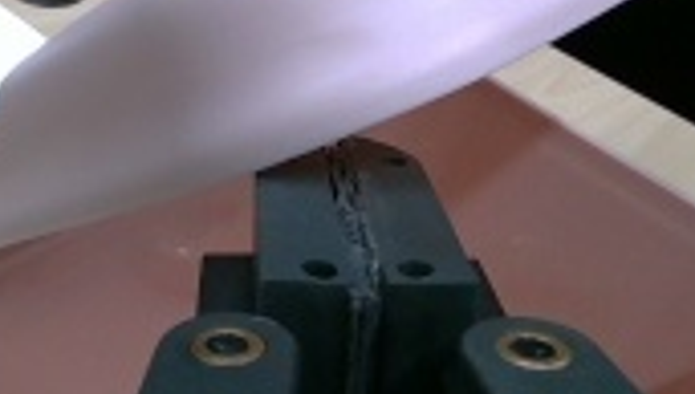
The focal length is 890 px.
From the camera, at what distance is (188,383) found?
6.6cm

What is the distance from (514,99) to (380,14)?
23.8 centimetres

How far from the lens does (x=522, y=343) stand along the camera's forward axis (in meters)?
0.07

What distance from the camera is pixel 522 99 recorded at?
31.7 cm

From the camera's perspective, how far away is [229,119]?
0.09 metres

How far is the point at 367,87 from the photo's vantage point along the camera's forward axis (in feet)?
0.29

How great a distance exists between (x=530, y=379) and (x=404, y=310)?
0.01 m

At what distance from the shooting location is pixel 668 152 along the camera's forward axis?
55.2cm

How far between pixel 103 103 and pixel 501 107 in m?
0.24

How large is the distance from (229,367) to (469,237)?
28.7 cm

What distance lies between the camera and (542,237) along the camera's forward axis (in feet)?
1.09

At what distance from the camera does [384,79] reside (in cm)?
8.8

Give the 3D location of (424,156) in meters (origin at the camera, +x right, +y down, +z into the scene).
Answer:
(0.028, -0.015, 0.329)

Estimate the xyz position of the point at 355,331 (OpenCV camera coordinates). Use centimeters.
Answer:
(0.1, 1.2, 7.8)

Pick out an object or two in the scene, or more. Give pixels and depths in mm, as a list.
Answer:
- lid (412, 2): 88 mm
